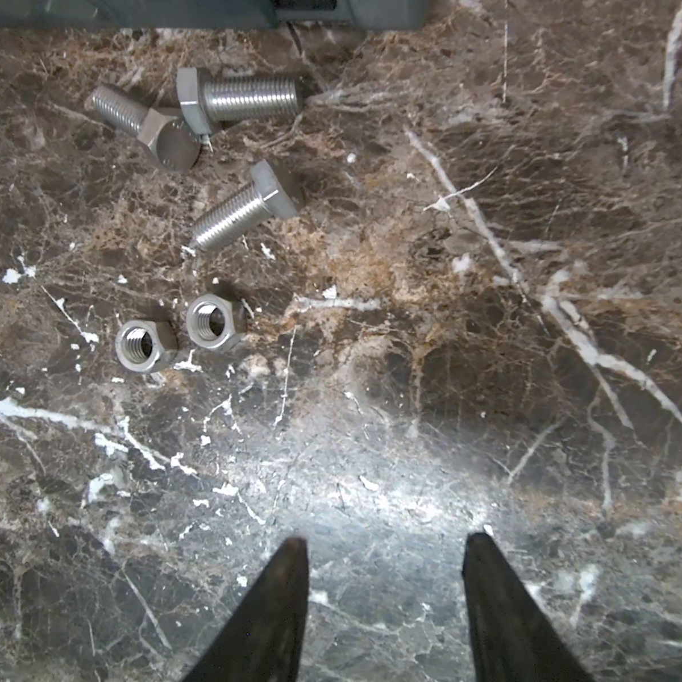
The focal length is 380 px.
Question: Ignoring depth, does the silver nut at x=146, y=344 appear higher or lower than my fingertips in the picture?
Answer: higher

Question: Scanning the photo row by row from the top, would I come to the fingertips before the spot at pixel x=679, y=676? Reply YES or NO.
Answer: YES

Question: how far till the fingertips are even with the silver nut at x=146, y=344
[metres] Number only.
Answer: 0.110

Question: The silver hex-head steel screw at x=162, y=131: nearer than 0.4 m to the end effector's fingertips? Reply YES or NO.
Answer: YES

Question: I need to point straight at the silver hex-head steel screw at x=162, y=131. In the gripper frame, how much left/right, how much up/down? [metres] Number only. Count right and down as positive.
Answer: [-0.098, -0.089]

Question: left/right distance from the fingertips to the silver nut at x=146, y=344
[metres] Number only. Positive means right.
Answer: -0.123

